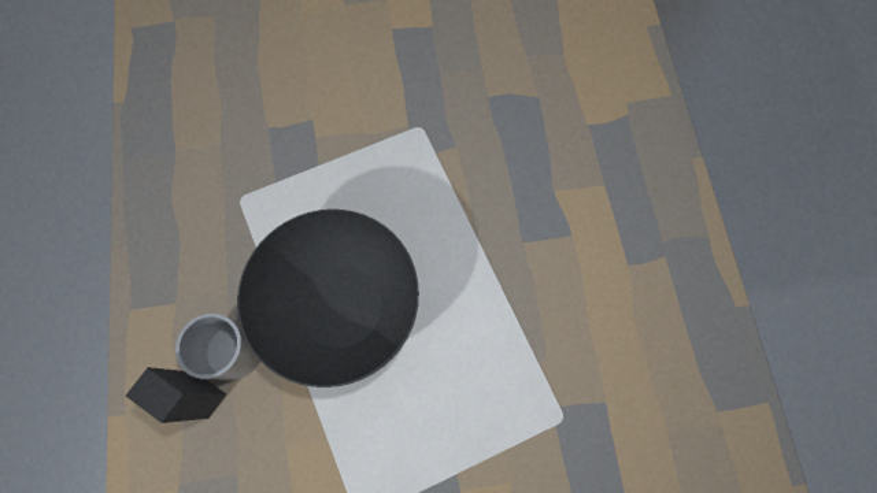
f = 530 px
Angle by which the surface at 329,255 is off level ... 38°
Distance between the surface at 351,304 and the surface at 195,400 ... 19cm
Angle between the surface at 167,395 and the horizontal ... 1°
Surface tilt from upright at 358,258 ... 53°
